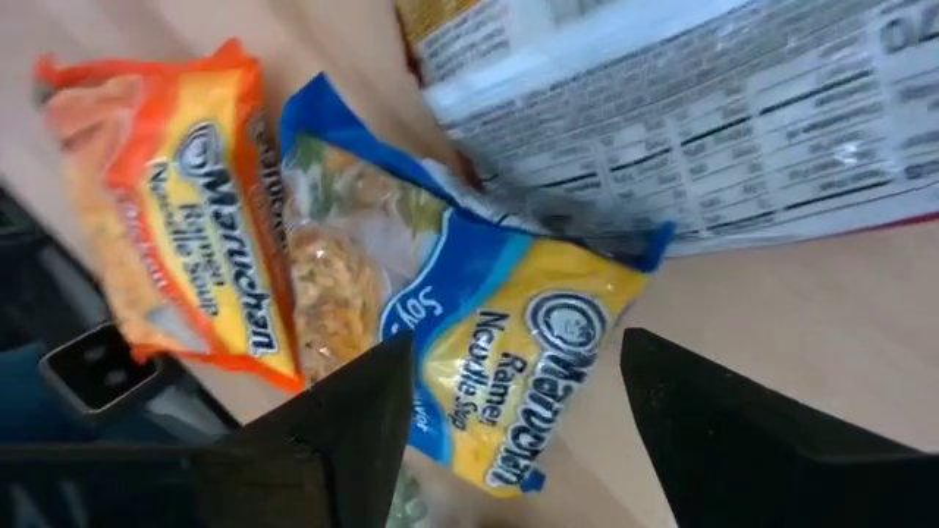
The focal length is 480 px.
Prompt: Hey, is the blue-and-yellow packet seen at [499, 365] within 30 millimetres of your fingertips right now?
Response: Yep

